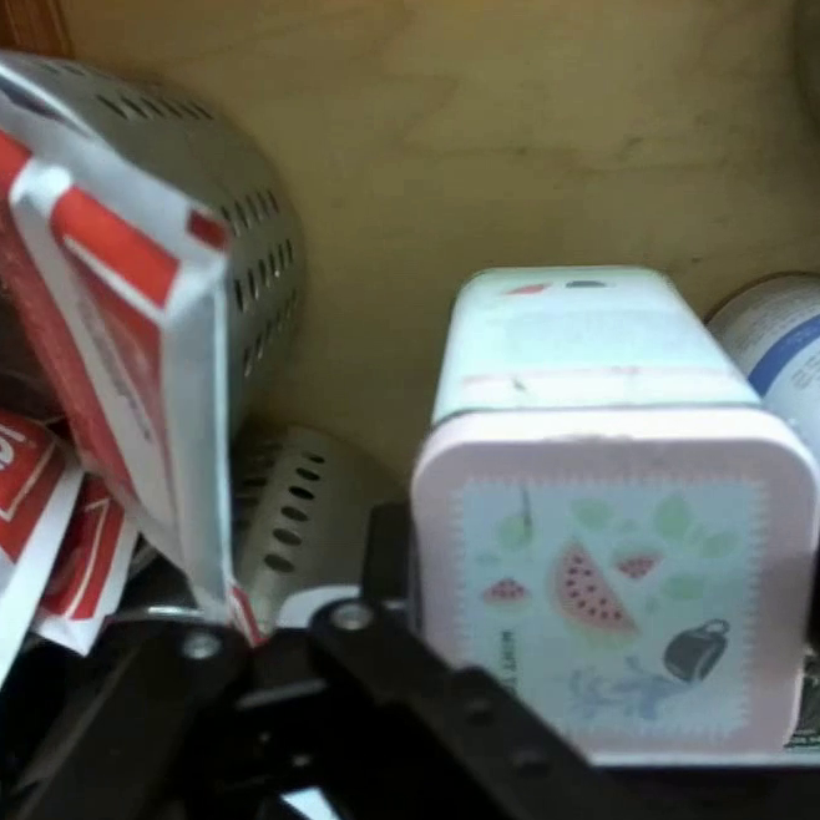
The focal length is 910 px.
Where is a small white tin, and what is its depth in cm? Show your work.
Position in the image: (619, 487)
Edges: (412, 491), (817, 538)
Size in the image = √((817 - 412)² + (538 - 491)²) = 408 px
Physical size ≈ 6.3 cm
Depth = focal length × physical size / size in the image = 910 × 6.3 / 408 = 14.1 cm
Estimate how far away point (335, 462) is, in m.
0.30
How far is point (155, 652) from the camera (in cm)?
11.2
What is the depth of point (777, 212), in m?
0.30
